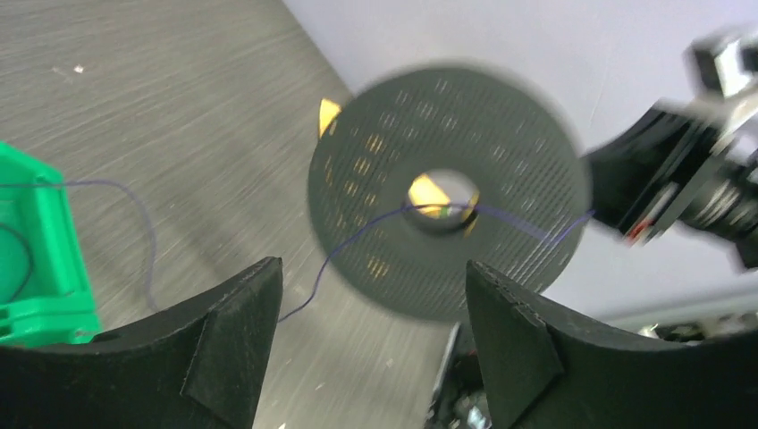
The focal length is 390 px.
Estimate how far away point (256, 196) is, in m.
0.484
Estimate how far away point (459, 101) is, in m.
0.244
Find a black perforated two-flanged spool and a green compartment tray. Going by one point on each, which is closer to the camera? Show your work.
Black perforated two-flanged spool: at (446, 118), depth ~ 24.9 cm
Green compartment tray: at (48, 281), depth ~ 28.4 cm
Comparison: 24.9 < 28.4
Closer: black perforated two-flanged spool
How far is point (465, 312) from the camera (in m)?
0.295
